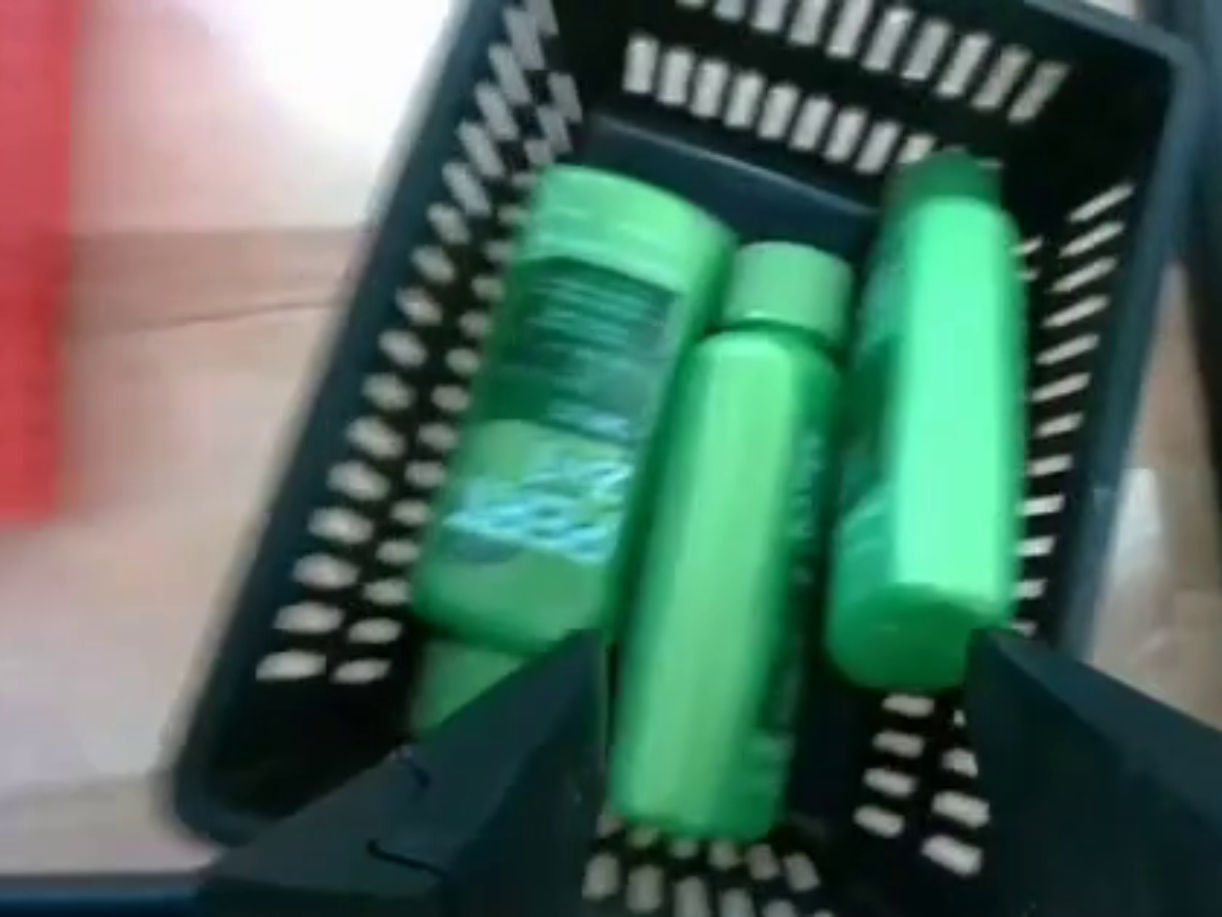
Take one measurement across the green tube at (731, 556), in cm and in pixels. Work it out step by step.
Real size ≈ 9.7 cm
Opposite edges: (685, 834), (783, 246)
Size in the image = sqrt((783 - 685)^2 + (834 - 246)^2) = 596 px
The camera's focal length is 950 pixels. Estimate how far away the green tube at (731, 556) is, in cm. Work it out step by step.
Distance from the camera = focal length * real size / size in the image = 950 * 9.7 / 596 = 15.5 cm
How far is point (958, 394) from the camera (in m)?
0.142
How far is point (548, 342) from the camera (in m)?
0.153
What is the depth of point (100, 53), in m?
0.179
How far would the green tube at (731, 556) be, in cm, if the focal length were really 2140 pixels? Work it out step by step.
Distance from the camera = focal length * real size / size in the image = 2140 * 9.7 / 596 = 34.8 cm
